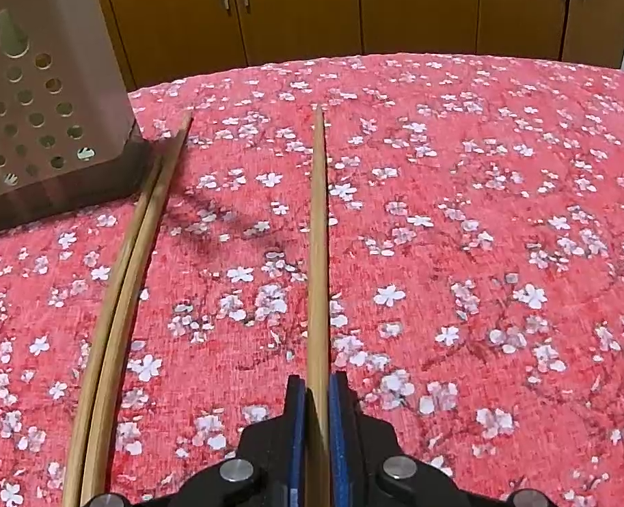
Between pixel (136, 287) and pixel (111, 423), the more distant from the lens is pixel (136, 287).
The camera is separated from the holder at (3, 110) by 16 cm.
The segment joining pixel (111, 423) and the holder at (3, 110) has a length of 16 cm.
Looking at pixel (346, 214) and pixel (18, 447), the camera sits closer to pixel (18, 447).
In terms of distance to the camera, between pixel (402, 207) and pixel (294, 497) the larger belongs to pixel (402, 207).
